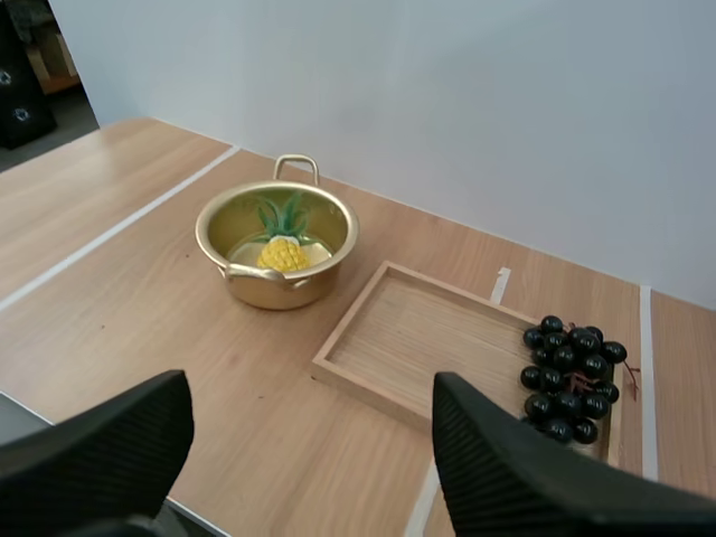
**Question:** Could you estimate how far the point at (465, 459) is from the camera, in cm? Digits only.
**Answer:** 8.8

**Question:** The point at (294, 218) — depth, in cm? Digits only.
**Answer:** 51.1

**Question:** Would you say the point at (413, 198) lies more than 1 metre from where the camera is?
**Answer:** no

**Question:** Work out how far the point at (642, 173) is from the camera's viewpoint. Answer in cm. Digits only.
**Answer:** 45.8

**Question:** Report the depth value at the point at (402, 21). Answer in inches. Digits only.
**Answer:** 18.5

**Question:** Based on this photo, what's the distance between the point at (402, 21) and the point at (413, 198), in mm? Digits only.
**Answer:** 220

